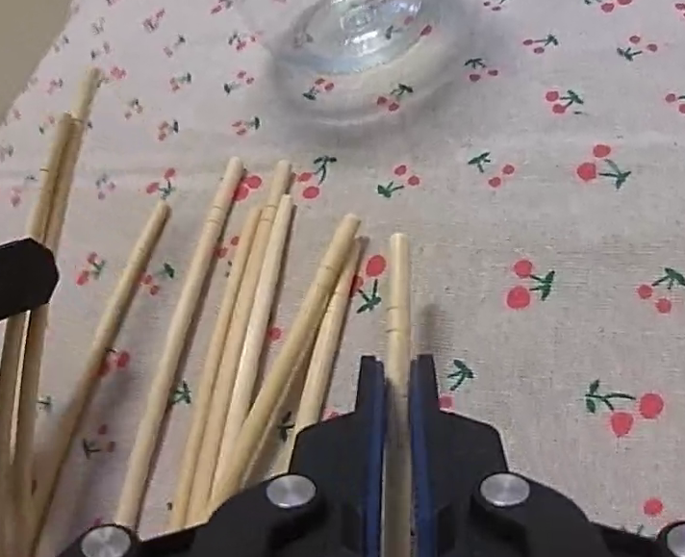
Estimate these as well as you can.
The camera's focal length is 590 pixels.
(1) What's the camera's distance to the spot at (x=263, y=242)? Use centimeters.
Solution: 18.8cm
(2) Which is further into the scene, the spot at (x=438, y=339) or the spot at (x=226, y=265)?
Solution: the spot at (x=226, y=265)
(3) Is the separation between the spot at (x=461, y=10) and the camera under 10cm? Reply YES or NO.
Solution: NO
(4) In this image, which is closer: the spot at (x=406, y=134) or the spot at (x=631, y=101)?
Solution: the spot at (x=631, y=101)
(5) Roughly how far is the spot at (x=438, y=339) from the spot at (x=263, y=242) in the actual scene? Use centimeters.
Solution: 6.6cm
